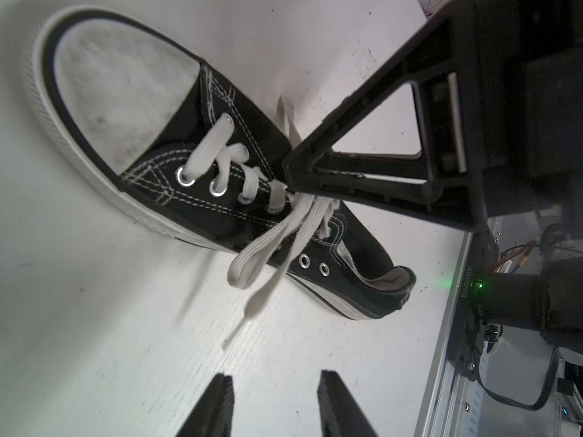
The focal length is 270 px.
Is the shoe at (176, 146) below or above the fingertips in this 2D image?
Above.
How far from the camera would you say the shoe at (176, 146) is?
4.5in.
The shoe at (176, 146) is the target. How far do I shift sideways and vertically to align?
1.7in to the left / 2.7in up.
